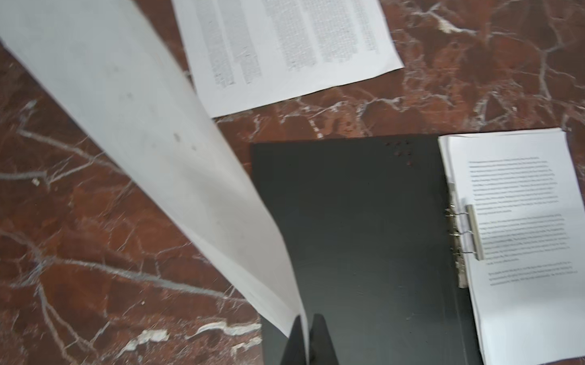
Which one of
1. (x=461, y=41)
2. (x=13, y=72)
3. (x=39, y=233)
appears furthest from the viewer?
(x=461, y=41)

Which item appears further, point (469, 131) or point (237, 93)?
point (469, 131)

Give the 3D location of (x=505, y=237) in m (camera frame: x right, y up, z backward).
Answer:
(0.304, -0.073, -0.367)

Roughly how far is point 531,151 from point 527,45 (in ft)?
0.590

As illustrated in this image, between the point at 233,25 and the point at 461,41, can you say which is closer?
the point at 233,25

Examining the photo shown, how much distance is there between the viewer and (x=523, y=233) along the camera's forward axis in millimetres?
370

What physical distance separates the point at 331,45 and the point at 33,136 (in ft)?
1.286

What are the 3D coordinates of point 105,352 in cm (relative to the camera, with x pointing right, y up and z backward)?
(-20.0, -17.2, -31.0)

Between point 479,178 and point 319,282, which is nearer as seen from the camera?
point 319,282

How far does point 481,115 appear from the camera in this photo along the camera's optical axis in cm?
39.8

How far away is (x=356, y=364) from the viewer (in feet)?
1.072

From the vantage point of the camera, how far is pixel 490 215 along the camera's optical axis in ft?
1.211

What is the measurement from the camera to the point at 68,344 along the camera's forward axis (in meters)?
0.309

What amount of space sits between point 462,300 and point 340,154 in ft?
0.805

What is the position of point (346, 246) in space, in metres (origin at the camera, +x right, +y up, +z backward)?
(0.071, -0.078, -0.347)

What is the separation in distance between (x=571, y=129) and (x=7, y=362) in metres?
0.797

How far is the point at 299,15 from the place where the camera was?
0.395 meters

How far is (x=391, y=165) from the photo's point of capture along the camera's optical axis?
1.212 feet

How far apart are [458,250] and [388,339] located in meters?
0.144

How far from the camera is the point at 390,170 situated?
368 millimetres

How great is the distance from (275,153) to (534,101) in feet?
1.406

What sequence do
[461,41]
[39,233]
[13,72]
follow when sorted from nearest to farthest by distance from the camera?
1. [39,233]
2. [13,72]
3. [461,41]

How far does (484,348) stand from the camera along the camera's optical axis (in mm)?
334
